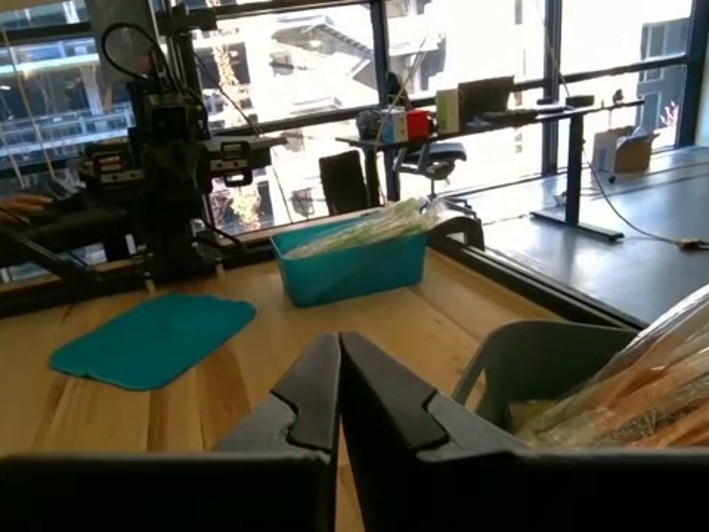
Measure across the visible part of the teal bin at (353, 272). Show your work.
True size ~ 17.9 cm
Opposite edges: (281, 272), (426, 243)
Size in the image = sqrt((426 - 281)**2 + (272 - 243)**2) = 148 px
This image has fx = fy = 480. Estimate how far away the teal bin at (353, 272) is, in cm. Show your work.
Distance = focal length * true size / size in the image = 480 * 17.9 / 148 = 58.1 cm
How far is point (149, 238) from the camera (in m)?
0.751
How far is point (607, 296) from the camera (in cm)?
228.4
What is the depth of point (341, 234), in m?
0.606
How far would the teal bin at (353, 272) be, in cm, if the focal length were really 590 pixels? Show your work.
Distance = focal length * true size / size in the image = 590 * 17.9 / 148 = 71.4 cm
